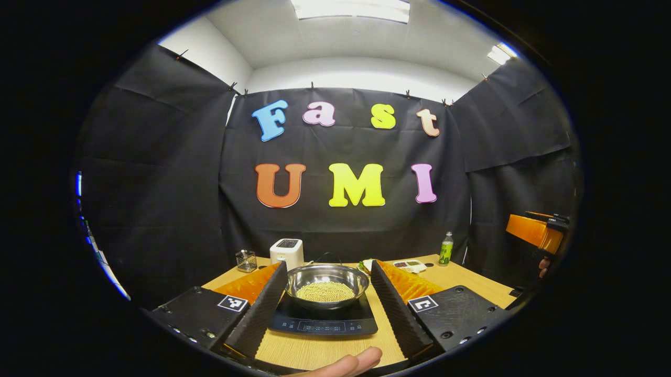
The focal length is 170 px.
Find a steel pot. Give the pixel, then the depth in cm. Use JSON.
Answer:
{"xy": [326, 283], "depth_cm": 49.8}

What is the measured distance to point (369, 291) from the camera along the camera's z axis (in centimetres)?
48.5

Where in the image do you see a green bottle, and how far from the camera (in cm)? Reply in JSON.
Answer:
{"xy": [446, 249], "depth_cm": 60.7}

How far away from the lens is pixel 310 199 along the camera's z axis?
3.111 ft

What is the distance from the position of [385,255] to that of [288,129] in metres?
1.087

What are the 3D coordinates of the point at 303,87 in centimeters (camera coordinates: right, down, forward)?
(-25.3, -100.4, 115.9)

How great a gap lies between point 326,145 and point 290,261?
75.4 cm

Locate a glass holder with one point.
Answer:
(246, 260)

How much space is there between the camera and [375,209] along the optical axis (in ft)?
3.057

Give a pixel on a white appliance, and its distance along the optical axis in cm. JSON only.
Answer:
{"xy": [287, 253], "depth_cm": 60.4}

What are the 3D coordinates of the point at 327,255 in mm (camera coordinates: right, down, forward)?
(-32, 425, 903)

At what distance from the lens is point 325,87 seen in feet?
3.411

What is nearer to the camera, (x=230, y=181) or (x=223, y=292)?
(x=223, y=292)

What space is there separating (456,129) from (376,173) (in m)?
0.785

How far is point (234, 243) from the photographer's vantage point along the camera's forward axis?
0.899 m

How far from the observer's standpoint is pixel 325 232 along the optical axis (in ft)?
3.023

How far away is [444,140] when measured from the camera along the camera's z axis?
0.916 m

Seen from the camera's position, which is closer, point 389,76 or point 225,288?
point 225,288

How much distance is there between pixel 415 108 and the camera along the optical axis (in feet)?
3.231

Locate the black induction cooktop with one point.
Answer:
(324,323)

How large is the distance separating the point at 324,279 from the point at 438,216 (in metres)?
0.792
